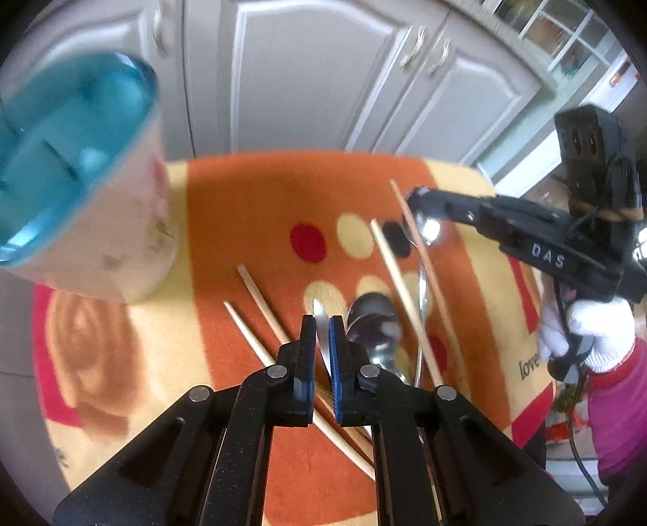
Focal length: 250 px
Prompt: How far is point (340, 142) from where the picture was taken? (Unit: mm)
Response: 557mm

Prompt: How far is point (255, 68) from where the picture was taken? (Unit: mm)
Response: 320mm

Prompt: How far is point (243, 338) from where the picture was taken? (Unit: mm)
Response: 154mm

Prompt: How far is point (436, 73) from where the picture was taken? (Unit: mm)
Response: 373mm

